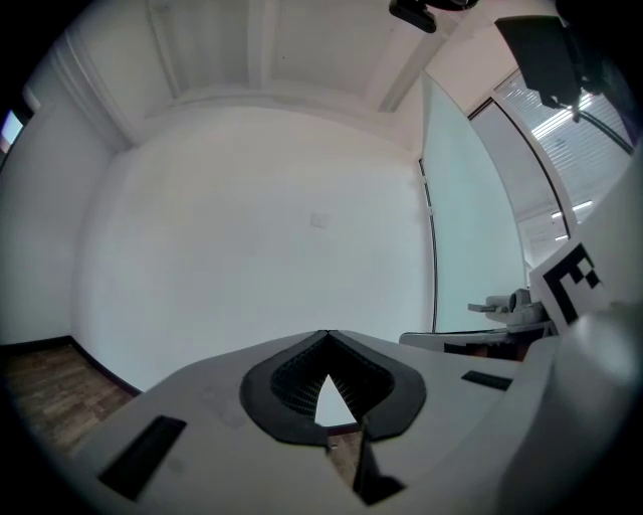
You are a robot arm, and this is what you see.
The surface at (231, 265) and the surface at (374, 216) sit about 37.9 inches from each other.
The depth of the surface at (447, 237) is 36.2 inches.
Looking through the camera, the surface at (450, 246) is about 35.0 inches away.
From the camera's viewpoint, the farther of the surface at (406, 182) and the surface at (231, 265) is the surface at (406, 182).
From where the picture was taken, the surface at (363, 214) is about 39.7 inches away.
Measured point to point, the surface at (447, 237) and the surface at (407, 269) are 15.0 inches apart.
The segment joining the surface at (406, 182) and the surface at (363, 214) has a length of 24.5 inches.
In this image, the depth of the surface at (374, 216) is roughly 40.5 inches.
